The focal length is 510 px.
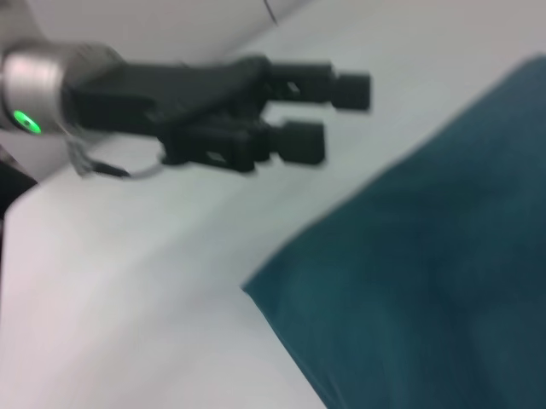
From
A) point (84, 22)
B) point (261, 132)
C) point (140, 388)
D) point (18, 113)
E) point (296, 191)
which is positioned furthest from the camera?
point (84, 22)

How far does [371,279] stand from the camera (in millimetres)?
290

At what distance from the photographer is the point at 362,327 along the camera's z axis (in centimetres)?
27.1

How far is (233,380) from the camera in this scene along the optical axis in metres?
0.290

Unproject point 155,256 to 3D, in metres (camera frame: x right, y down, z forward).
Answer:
(-0.100, 0.041, 0.425)

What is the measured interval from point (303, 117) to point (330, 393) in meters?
0.289

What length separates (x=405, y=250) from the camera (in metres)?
0.295

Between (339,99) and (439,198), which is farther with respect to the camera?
(439,198)

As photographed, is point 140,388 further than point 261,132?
Yes

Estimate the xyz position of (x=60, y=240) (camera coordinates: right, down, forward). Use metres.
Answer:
(-0.221, 0.035, 0.531)

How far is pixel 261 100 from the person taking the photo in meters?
0.267

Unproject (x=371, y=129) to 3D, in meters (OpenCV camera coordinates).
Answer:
(0.075, -0.062, 0.412)

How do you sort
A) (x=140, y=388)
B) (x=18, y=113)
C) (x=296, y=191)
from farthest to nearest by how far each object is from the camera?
(x=296, y=191) > (x=140, y=388) > (x=18, y=113)

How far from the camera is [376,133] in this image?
405mm

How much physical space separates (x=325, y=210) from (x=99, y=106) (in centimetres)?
16.8

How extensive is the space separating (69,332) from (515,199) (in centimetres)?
33.0

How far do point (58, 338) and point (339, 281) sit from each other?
9.37 inches

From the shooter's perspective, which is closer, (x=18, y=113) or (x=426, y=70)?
(x=18, y=113)

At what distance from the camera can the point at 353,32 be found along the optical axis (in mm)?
570

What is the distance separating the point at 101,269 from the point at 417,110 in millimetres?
295

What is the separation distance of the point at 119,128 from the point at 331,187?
0.558ft

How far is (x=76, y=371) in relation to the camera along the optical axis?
1.195 ft

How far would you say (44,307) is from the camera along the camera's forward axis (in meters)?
0.449
